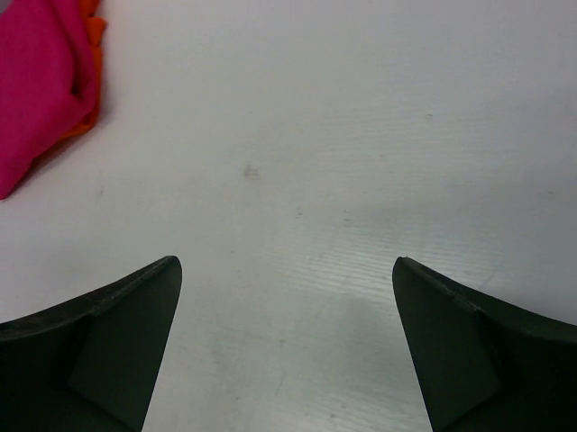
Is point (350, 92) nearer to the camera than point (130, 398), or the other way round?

point (130, 398)

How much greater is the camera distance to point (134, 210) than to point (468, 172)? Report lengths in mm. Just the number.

131

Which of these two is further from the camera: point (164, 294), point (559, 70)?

point (559, 70)

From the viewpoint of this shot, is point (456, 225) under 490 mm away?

Yes

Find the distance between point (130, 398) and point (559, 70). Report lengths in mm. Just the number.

264

